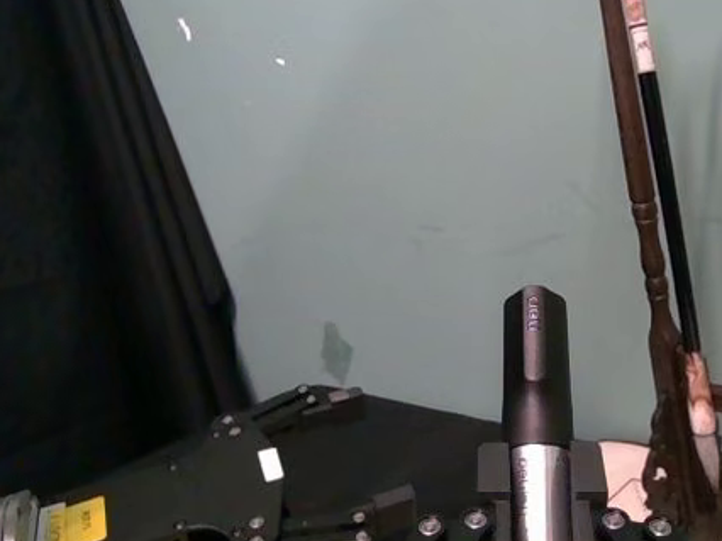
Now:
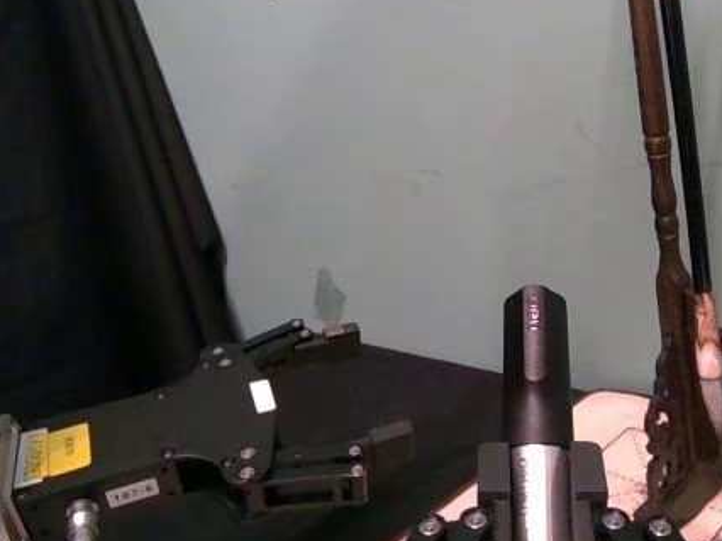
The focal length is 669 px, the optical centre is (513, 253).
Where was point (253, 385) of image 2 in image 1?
[261, 454]
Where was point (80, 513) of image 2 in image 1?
out of view
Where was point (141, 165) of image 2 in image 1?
[152, 225]
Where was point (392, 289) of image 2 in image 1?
[397, 342]
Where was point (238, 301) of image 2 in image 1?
[246, 354]
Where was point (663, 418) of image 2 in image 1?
[661, 473]
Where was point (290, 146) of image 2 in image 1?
[296, 205]
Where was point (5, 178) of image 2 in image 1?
[22, 243]
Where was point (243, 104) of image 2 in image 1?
[250, 165]
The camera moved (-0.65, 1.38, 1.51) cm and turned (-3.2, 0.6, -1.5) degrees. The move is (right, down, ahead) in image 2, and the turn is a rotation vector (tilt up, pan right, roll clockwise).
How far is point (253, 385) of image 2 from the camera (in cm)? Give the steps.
Match in image 1: (261, 454)
Lens distortion: small
With the camera's turn undone = (261, 454) rotated by (3.2, -0.6, 1.5) degrees = (252, 408)
Shift in y = 408 - 385 = 23 px
Pixels from centre = 408 - 253 = 155 px
Depth = (focal length * move down - pixels from centre * move ahead) / shift = (669 * 1.38 - 155 * 1.51) / 23 = (923.22 - 234.05) / 23 = 689.17 / 23 = 30.0 cm
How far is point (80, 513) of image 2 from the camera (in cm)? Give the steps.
Match in image 1: out of view, so can't triangulate
Depth by eye ~ 24.9 cm
